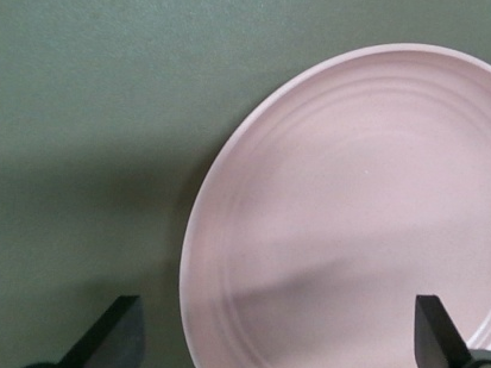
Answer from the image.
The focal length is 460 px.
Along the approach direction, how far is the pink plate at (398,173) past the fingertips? Around 2.7 inches to go.
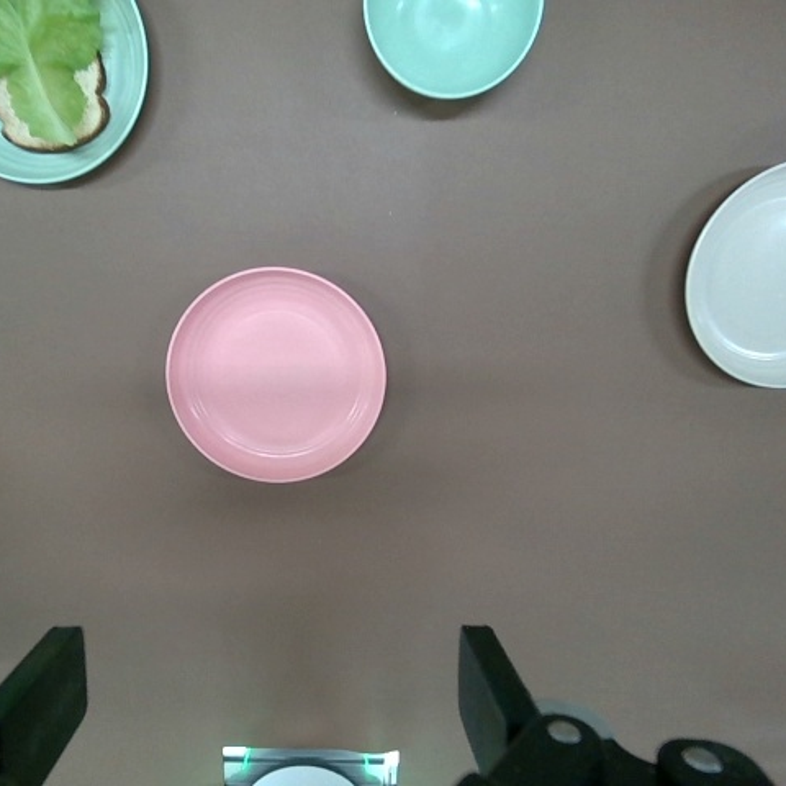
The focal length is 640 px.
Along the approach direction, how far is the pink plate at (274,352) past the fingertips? Around 17.1 inches to go.
